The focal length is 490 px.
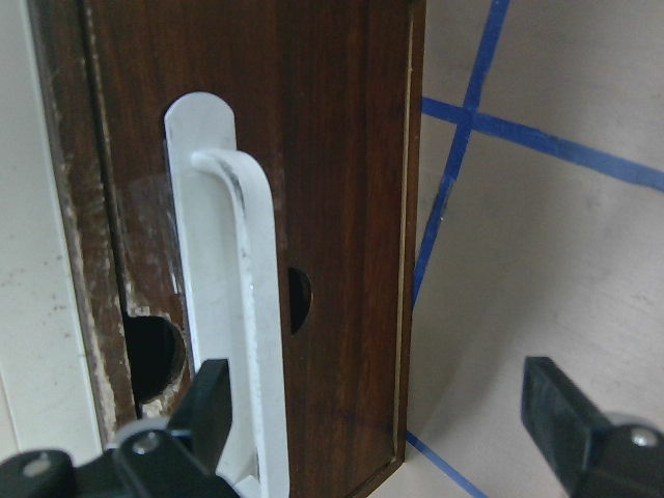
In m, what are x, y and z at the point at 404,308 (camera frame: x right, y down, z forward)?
(0.043, 0.041, 0.326)

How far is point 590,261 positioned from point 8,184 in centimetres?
25.6

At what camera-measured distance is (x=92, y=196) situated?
16.7 cm

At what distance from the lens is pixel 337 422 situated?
0.30 meters

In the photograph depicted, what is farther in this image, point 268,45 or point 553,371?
point 268,45

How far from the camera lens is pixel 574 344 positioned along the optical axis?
0.27m

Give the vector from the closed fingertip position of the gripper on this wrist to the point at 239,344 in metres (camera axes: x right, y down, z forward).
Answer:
(-0.056, 0.005, 0.057)

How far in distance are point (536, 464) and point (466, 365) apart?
0.235 ft

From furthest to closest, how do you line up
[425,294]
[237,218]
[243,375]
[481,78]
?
1. [425,294]
2. [481,78]
3. [243,375]
4. [237,218]

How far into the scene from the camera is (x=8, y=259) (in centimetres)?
15.9

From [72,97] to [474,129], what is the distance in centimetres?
20.3

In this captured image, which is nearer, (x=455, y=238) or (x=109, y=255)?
(x=109, y=255)

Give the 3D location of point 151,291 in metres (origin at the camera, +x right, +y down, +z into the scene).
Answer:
(-0.072, 0.017, 0.186)

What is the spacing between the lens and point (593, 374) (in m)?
0.26

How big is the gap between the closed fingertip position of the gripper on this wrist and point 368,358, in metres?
0.15

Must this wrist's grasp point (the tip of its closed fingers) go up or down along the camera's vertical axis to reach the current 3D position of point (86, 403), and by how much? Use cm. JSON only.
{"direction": "down", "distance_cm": 2.2}

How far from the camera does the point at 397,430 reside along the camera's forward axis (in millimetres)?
354

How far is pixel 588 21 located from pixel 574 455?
202 millimetres

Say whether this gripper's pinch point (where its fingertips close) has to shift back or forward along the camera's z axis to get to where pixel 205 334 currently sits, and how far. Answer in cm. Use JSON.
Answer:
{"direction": "forward", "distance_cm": 4.3}

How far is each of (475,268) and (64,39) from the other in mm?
236

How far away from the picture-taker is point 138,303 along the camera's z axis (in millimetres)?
184

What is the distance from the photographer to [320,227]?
254mm

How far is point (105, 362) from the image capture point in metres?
0.18

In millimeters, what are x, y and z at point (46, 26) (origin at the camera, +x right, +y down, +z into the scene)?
(-90, -67, 147)

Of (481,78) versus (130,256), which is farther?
(481,78)

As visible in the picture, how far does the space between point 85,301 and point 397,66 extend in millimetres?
199

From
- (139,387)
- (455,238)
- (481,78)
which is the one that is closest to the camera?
(139,387)
